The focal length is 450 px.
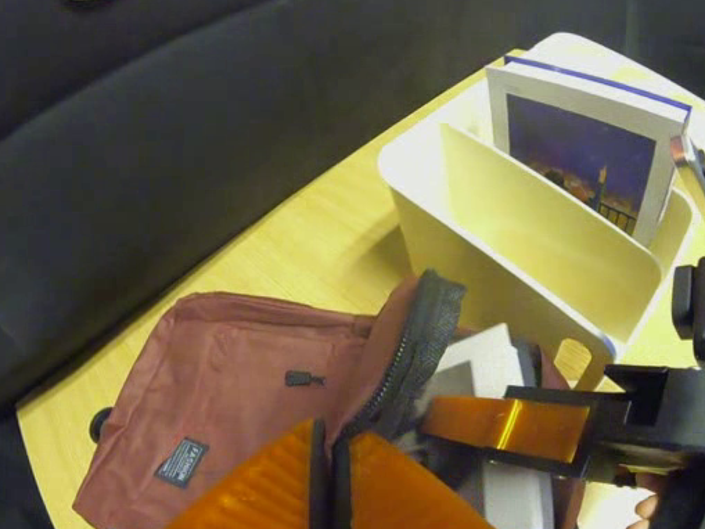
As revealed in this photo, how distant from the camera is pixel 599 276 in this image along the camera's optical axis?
354 mm

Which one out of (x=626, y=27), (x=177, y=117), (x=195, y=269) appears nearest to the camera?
(x=177, y=117)

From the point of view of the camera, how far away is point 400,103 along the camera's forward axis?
2.013 ft

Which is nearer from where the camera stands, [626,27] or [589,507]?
[589,507]

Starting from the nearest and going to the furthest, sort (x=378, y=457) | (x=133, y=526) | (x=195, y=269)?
(x=378, y=457) < (x=133, y=526) < (x=195, y=269)

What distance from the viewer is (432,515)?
8.7 centimetres

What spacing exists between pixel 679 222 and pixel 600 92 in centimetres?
16.3

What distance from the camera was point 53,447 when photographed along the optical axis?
43.7 centimetres

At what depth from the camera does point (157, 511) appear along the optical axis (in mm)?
284

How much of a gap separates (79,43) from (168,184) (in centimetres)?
19.5

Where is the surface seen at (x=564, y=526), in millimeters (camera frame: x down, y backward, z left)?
(225, -252, -166)

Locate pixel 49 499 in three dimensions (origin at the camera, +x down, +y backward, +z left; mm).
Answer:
(348, -389, 376)

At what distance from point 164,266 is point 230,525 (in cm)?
47.3

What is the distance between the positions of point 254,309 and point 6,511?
1.951 feet

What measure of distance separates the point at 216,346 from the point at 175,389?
0.199 feet

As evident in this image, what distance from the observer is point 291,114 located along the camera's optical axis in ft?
1.596

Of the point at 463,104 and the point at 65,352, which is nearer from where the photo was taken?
the point at 463,104

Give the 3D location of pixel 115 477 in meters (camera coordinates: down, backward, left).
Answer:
(0.209, -0.297, 0.196)

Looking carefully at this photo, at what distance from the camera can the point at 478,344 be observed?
233 millimetres

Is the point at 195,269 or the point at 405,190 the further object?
the point at 195,269

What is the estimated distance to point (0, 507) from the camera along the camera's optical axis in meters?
0.424

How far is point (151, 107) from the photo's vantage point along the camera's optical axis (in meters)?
0.353

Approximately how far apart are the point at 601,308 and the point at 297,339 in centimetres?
29.2
